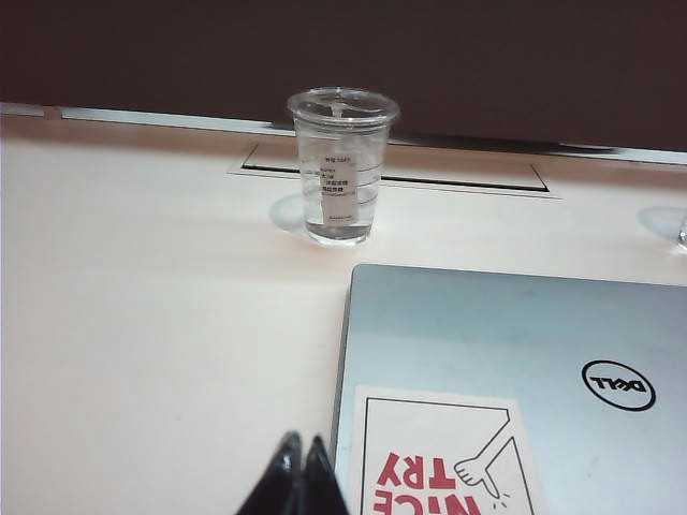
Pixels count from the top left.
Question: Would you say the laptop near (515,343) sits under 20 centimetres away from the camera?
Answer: no

